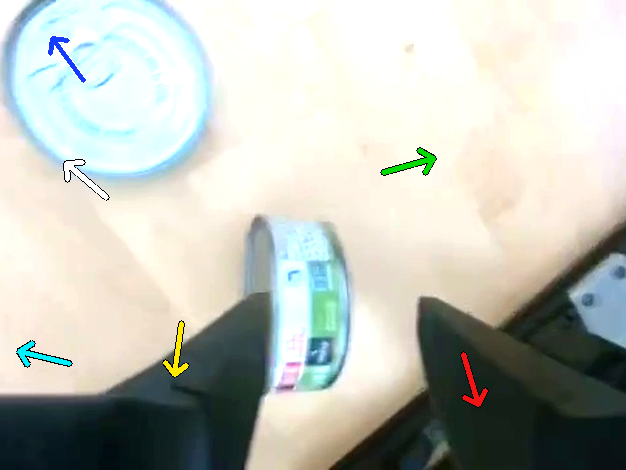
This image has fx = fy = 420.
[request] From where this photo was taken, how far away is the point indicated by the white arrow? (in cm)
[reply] ~18.5 centimetres.
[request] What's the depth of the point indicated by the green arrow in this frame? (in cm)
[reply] ~26.7 centimetres.
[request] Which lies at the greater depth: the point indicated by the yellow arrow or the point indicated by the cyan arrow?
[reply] The point indicated by the cyan arrow.
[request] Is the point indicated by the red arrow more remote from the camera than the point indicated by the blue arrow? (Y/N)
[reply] N.
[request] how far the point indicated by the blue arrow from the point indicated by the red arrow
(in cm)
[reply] ~20.9 centimetres.
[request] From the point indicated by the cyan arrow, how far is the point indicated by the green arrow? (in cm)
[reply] ~26.0 centimetres.
